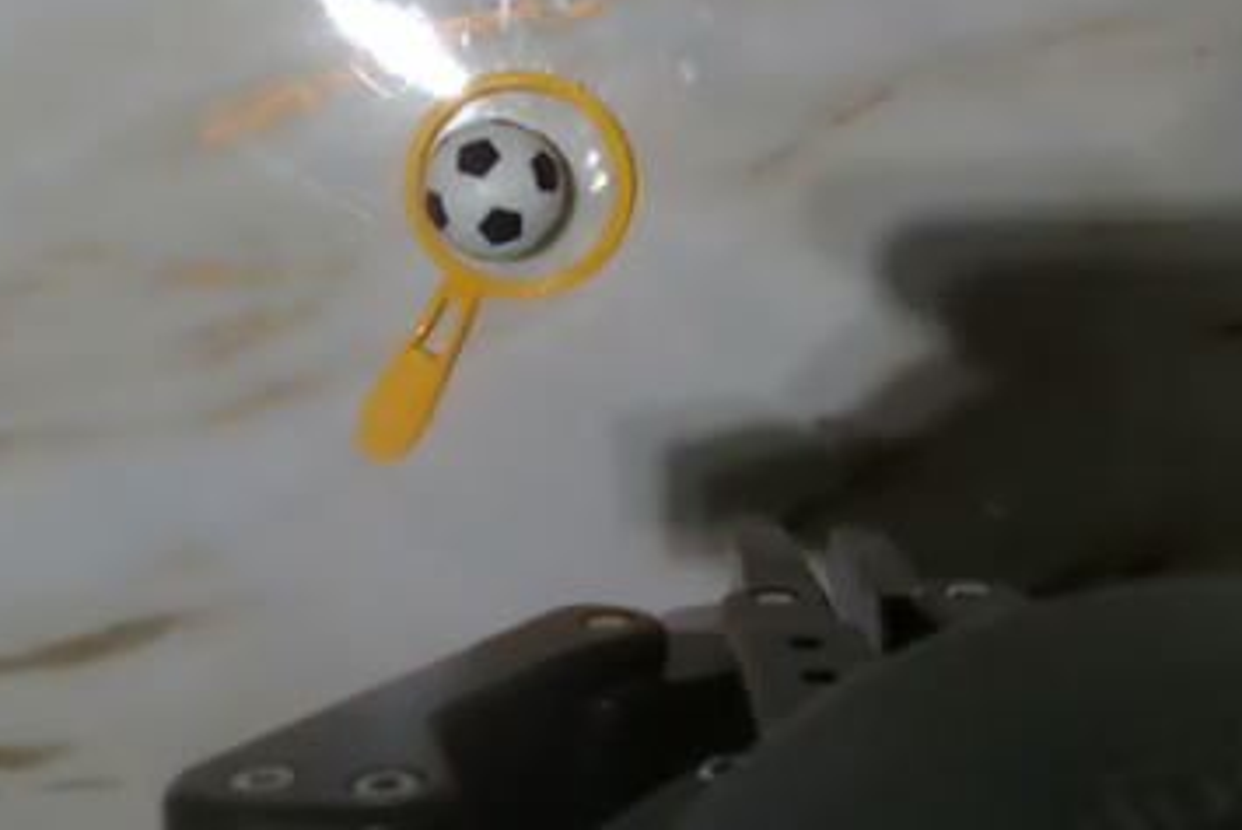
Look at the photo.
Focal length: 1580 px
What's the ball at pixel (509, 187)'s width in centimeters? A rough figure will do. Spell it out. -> Four centimetres
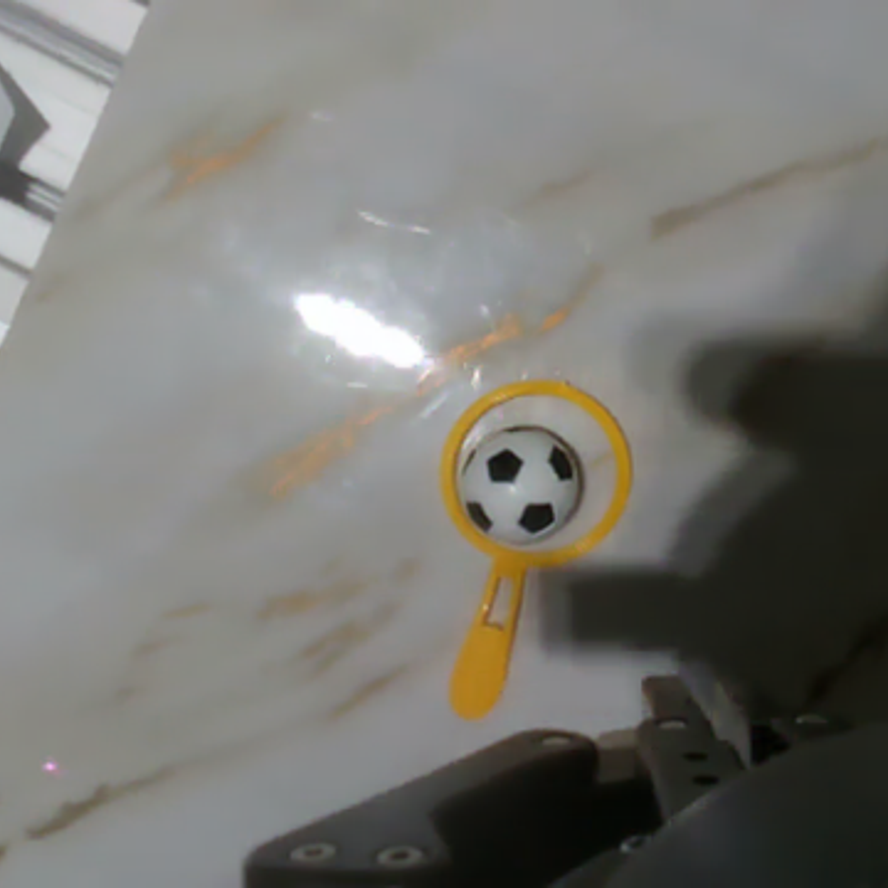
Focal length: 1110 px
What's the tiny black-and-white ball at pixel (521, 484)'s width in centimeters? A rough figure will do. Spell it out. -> Four centimetres
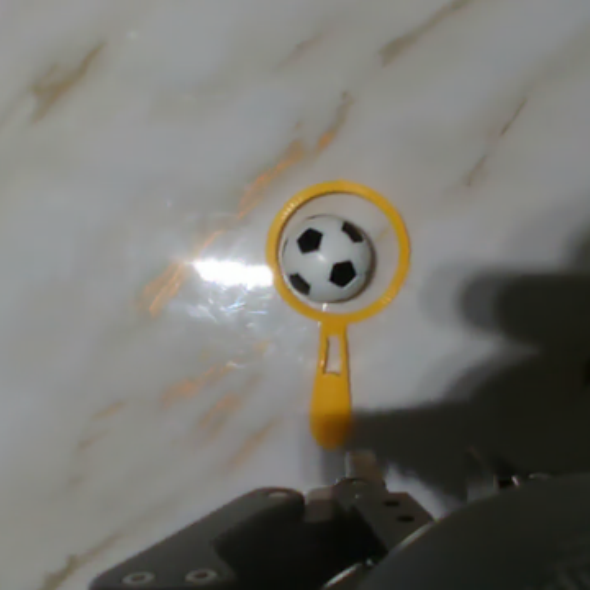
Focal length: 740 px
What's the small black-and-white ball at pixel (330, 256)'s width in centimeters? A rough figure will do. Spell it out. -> Four centimetres
